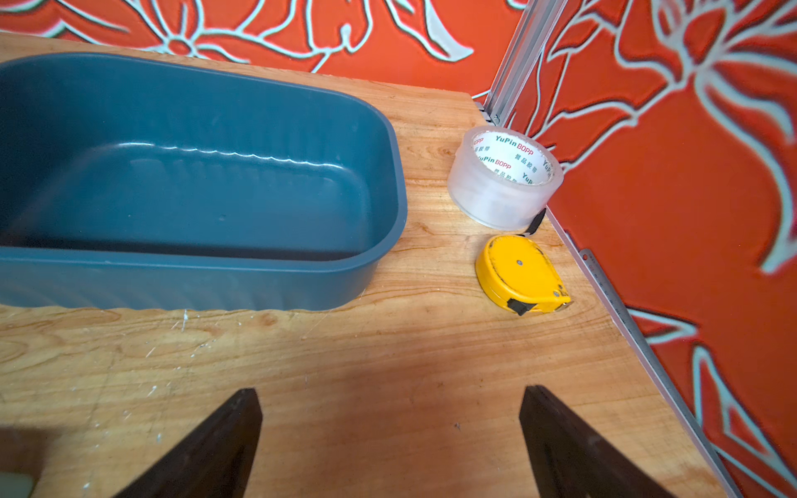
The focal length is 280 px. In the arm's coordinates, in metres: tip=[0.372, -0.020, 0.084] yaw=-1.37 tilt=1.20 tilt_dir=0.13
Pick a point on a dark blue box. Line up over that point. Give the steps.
Dark blue box: at (194, 186)
Going straight down, the gripper lands at: (366, 439)
Gap right in the picture ≈ -0.147 m
Gap up in the picture ≈ 0.149 m
Picture right, in the arm's axes = (cos(yaw), sin(yaw)) = (cos(-1.37), sin(-1.37)) = (0.199, -0.980)
Picture up, in the arm's axes = (-sin(yaw), cos(yaw)) = (0.980, 0.199)
Move = gap right × picture right + gap up × picture up = -0.147 × (0.199, -0.980) + 0.149 × (0.980, 0.199) = (0.117, 0.174) m
Goal = tip + move = (0.372, -0.020) + (0.117, 0.174) = (0.489, 0.154) m
Distance to move = √(0.117² + 0.174²) = 0.210 m
Lined up before the move (within 0.02 m)? 0.210 ≥ 0.02, so no
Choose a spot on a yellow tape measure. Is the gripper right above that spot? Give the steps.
Yellow tape measure: at (520, 274)
Going straight down, the gripper lands at: (366, 439)
Gap right in the picture ≈ 0.107 m
Gap up in the picture ≈ 0.098 m
Picture right, in the arm's axes = (cos(yaw), sin(yaw)) = (cos(-1.37), sin(-1.37)) = (0.199, -0.980)
Picture up, in the arm's axes = (-sin(yaw), cos(yaw)) = (0.980, 0.199)
Move = gap right × picture right + gap up × picture up = 0.107 × (0.199, -0.980) + 0.098 × (0.980, 0.199) = (0.117, -0.085) m
Goal = tip + move = (0.372, -0.020) + (0.117, -0.085) = (0.489, -0.105) m
Distance to move = √(0.117² + (-0.085)²) = 0.145 m
Lined up (within 0.02 m)? 0.145 ≥ 0.02, so no
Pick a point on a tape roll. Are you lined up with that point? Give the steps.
Tape roll: at (504, 180)
Going straight down, the gripper lands at: (366, 439)
Gap right in the picture ≈ 0.100 m
Gap up in the picture ≈ 0.169 m
Picture right, in the arm's axes = (cos(yaw), sin(yaw)) = (cos(-1.37), sin(-1.37)) = (0.199, -0.980)
Picture up, in the arm's axes = (-sin(yaw), cos(yaw)) = (0.980, 0.199)
Move = gap right × picture right + gap up × picture up = 0.100 × (0.199, -0.980) + 0.169 × (0.980, 0.199) = (0.186, -0.064) m
Goal = tip + move = (0.372, -0.020) + (0.186, -0.064) = (0.558, -0.084) m
Distance to move = √(0.186² + (-0.064)²) = 0.197 m
Lined up (within 0.02 m)? 0.197 ≥ 0.02, so no
